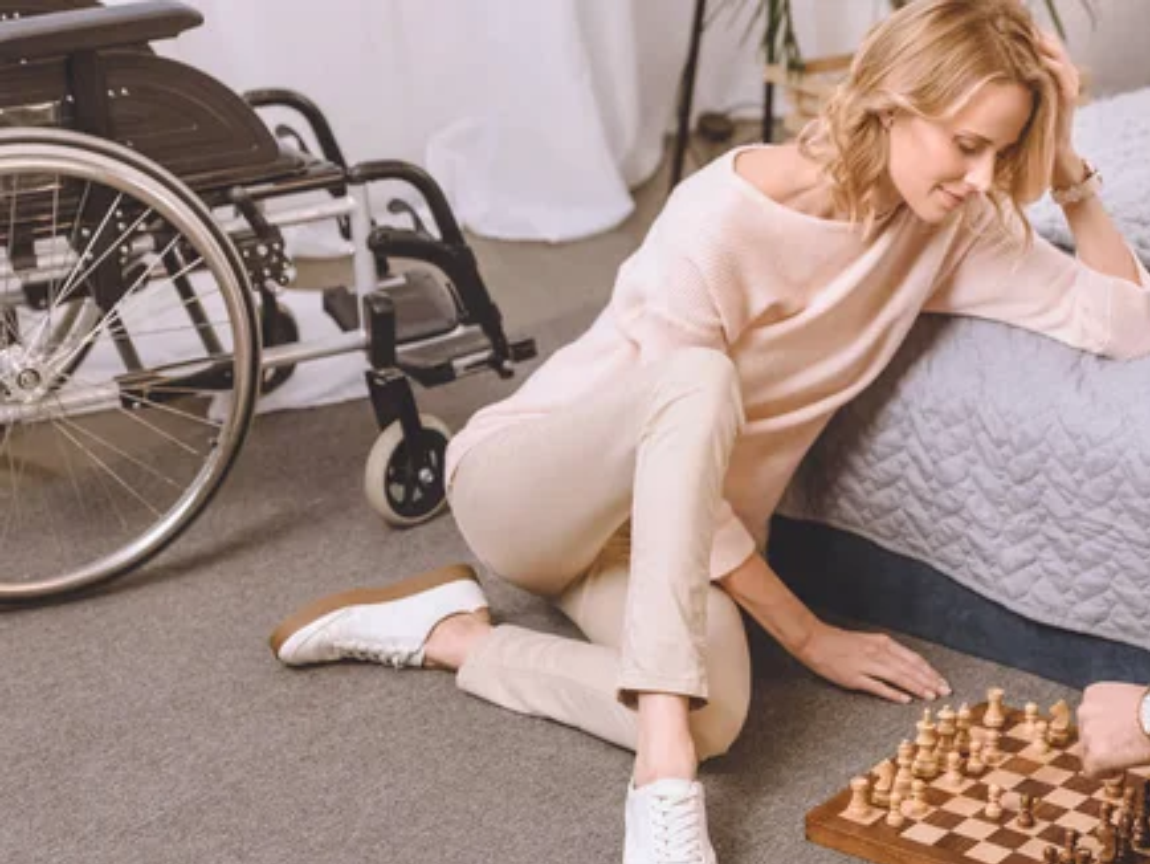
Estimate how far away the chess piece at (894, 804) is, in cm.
188.5
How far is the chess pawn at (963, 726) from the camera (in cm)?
200.0
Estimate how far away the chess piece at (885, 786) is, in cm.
191.4
